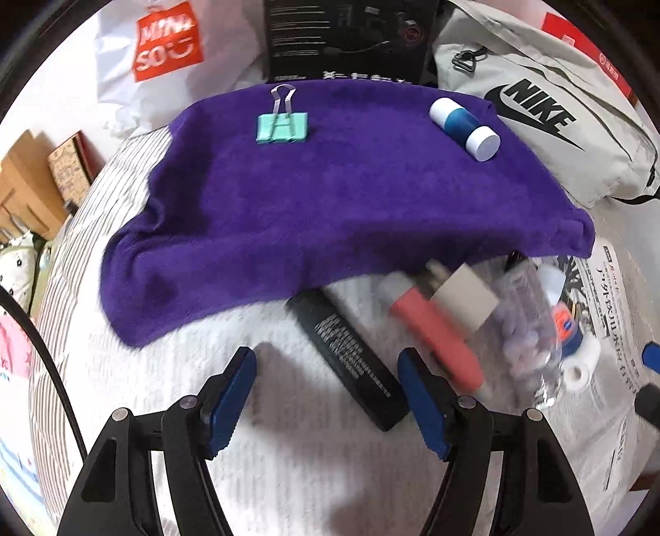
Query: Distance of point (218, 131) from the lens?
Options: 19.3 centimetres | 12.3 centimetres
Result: 19.3 centimetres
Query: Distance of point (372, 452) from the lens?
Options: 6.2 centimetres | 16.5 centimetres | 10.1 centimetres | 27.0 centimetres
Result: 10.1 centimetres
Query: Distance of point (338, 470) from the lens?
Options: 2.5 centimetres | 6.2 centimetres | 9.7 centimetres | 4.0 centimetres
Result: 9.7 centimetres
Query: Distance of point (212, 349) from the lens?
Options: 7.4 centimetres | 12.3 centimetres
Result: 12.3 centimetres
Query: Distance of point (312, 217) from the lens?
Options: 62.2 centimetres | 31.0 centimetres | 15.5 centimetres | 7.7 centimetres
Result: 15.5 centimetres
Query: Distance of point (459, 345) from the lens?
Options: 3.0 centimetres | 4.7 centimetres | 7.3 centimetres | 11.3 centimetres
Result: 11.3 centimetres
